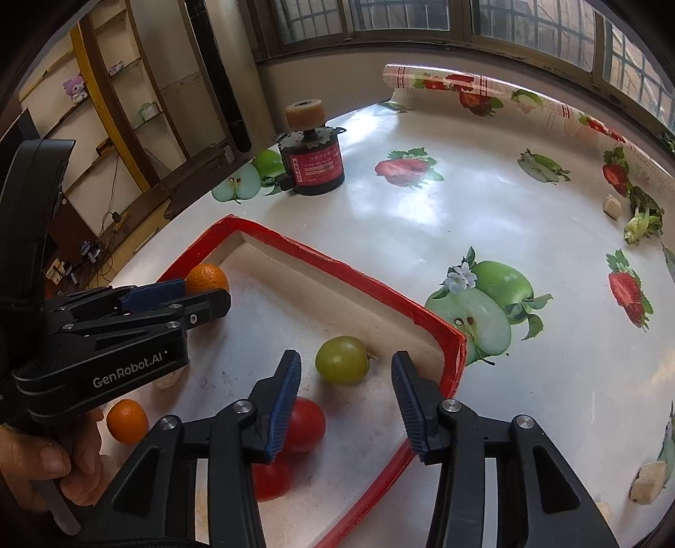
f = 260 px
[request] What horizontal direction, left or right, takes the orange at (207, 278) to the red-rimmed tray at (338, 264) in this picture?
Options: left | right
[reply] right
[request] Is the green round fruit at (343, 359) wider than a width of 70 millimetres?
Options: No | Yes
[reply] No
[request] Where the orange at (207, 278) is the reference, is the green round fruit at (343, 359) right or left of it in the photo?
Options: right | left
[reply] right
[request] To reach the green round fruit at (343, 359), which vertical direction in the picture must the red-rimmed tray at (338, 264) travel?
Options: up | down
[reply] down
